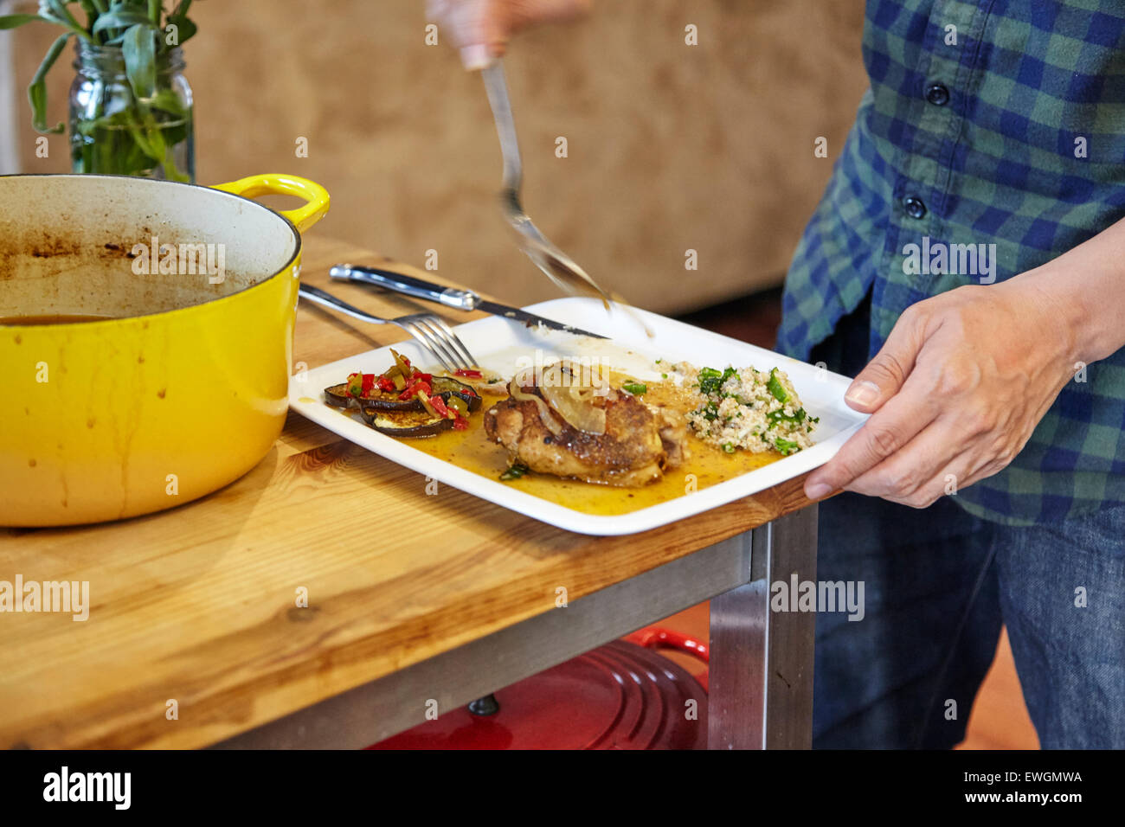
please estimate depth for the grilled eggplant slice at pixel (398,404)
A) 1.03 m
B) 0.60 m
A) 1.03 m

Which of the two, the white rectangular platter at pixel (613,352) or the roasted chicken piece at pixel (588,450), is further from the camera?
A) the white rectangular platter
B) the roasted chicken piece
A) the white rectangular platter

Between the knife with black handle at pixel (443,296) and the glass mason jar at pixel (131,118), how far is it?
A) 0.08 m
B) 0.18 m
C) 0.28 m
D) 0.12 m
C) 0.28 m

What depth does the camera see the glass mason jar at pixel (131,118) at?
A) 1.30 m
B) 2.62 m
A) 1.30 m

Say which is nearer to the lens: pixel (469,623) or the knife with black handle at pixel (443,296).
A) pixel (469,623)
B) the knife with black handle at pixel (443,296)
A) pixel (469,623)

